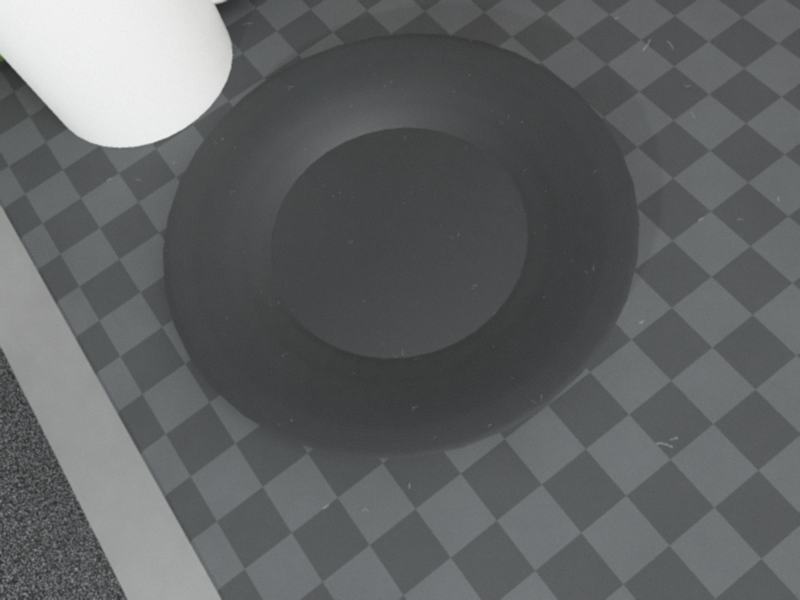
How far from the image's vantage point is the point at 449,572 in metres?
0.237

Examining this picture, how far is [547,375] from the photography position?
243mm

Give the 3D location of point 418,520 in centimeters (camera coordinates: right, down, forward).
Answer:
(0.6, 7.6, 24.5)

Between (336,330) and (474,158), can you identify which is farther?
(474,158)

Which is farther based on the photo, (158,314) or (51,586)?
(51,586)

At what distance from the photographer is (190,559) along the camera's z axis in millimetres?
1034

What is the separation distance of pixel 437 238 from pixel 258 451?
10.7cm

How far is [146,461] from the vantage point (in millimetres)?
267

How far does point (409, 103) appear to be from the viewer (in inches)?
12.00

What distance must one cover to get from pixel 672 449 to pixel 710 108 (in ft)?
0.474

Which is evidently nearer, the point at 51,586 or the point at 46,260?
the point at 46,260

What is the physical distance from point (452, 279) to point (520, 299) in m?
0.027

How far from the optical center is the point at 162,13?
280 millimetres

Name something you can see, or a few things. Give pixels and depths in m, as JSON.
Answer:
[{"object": "plate", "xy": [401, 246], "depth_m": 0.283}]

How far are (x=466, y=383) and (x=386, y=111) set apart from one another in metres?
0.127

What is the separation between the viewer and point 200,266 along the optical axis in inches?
11.02

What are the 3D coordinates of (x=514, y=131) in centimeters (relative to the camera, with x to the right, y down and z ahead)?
(4.7, -6.9, 29.1)

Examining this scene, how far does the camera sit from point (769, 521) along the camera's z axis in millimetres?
231
